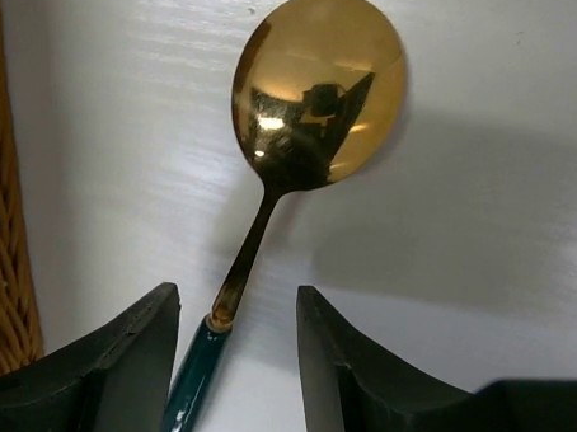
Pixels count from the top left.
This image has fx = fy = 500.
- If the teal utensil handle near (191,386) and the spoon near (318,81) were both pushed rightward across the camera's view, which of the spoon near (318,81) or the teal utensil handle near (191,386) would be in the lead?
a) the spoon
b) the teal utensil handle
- a
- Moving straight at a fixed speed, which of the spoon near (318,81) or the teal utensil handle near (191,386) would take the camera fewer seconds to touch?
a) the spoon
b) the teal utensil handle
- a
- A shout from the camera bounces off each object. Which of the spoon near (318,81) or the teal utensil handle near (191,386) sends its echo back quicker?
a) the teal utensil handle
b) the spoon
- b
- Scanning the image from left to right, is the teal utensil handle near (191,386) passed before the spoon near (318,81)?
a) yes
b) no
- a
